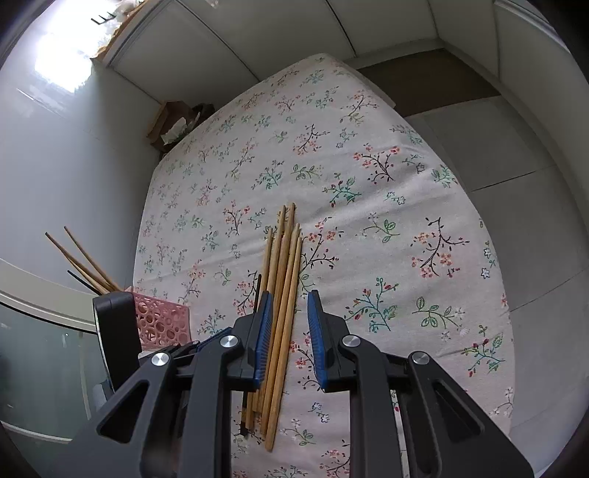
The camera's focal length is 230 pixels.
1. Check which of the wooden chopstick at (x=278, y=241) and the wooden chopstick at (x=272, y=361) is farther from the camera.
the wooden chopstick at (x=278, y=241)
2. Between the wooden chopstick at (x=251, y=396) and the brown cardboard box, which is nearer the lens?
the wooden chopstick
